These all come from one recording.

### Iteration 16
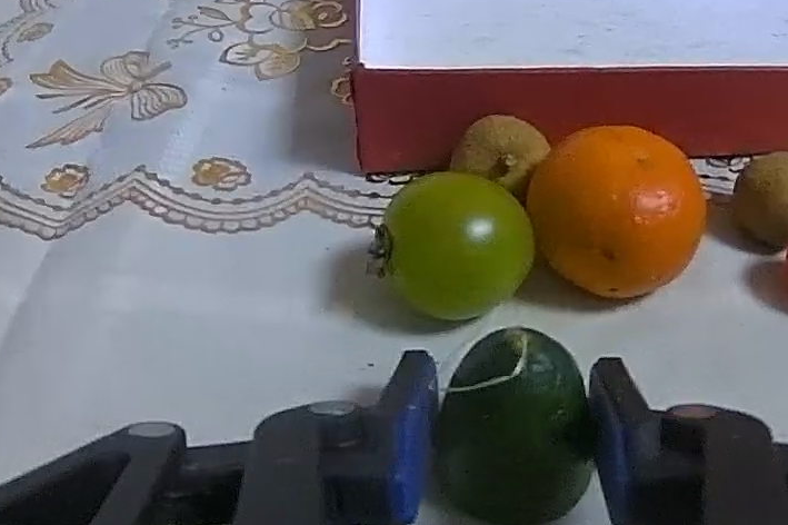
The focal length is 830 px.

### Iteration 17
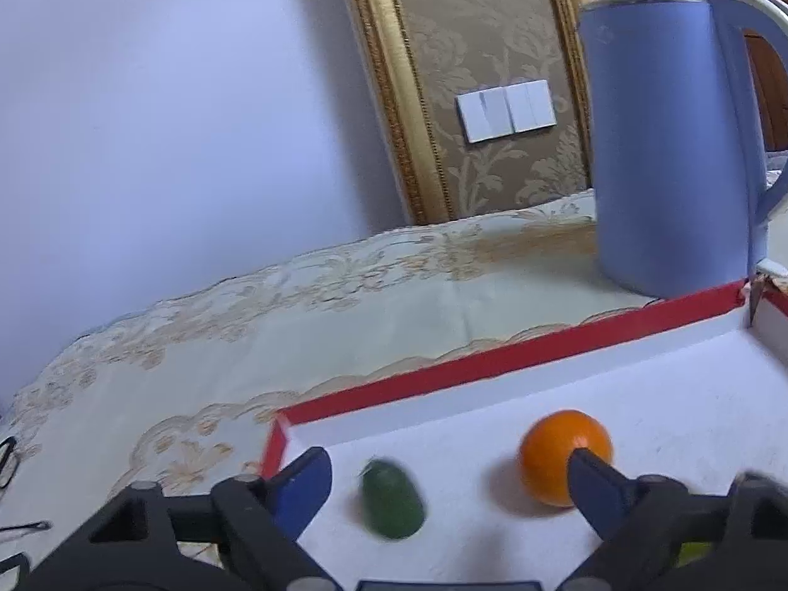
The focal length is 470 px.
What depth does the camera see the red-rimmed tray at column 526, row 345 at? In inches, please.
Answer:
10.4 inches
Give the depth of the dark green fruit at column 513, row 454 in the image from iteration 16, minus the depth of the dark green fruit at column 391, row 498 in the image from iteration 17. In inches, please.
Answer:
-2.8 inches

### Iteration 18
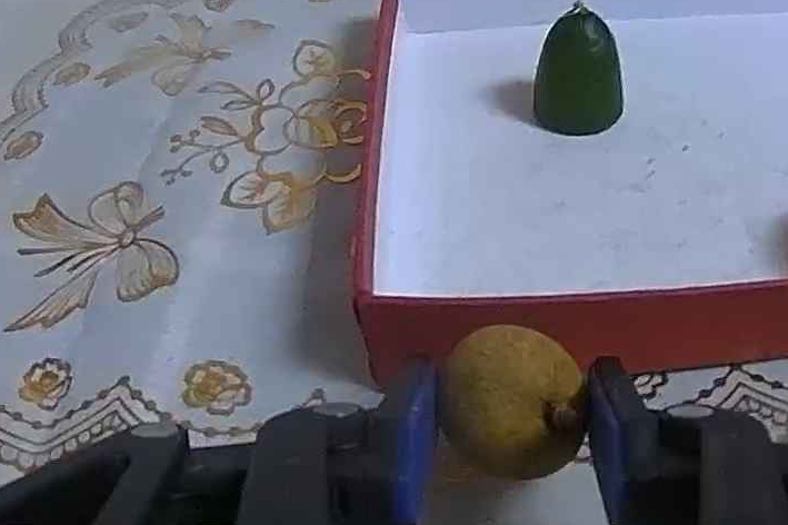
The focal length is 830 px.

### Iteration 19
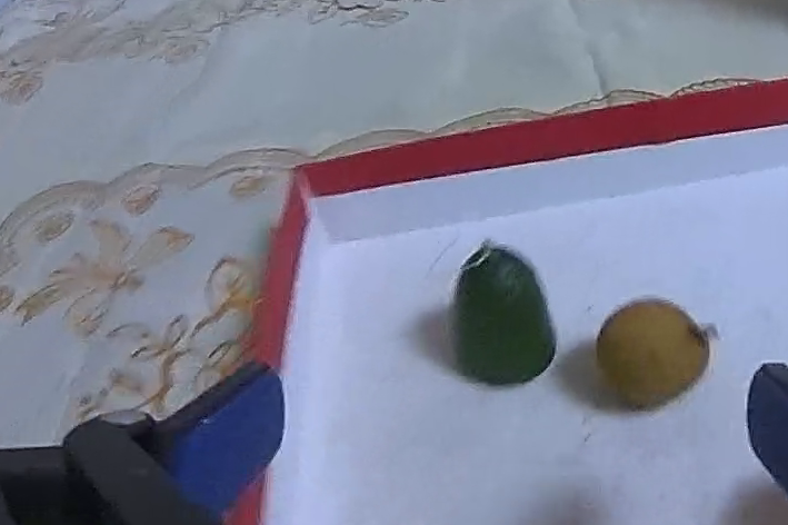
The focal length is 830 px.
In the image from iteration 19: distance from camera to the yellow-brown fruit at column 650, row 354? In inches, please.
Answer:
8.3 inches
